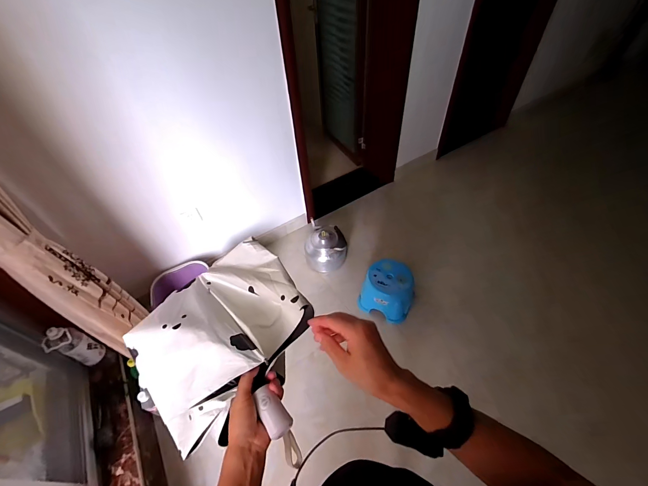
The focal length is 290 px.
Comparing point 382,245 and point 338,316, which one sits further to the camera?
point 382,245

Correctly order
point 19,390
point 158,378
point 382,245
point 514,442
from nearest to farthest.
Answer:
point 514,442, point 158,378, point 19,390, point 382,245

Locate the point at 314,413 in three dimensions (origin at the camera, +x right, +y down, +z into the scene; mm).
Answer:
(-44, 754, 1264)

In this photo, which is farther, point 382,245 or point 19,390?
point 382,245

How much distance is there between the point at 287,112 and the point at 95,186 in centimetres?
95.7

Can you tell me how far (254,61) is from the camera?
1.292 meters

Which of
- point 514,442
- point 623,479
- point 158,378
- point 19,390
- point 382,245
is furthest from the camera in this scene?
point 382,245

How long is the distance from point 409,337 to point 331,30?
7.833 ft

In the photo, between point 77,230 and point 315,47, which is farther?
point 315,47

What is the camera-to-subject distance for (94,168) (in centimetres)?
127.8

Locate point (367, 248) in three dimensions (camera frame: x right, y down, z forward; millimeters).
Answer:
(294, 35, 1921)

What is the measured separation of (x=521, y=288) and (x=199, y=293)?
5.465ft

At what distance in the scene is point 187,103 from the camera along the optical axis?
1338 millimetres

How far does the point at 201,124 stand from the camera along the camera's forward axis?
1.399 m

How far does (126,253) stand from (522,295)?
2.073 metres

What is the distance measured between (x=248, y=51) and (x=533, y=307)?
1876 mm

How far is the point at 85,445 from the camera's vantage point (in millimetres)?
996

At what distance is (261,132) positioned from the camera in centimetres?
148.8

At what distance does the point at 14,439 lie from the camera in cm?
113.3

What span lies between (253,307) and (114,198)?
1314mm

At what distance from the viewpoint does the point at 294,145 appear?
1621 millimetres

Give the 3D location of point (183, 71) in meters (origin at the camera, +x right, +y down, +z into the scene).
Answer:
(-0.622, -0.759, 1.270)

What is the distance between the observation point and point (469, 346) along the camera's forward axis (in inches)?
66.67
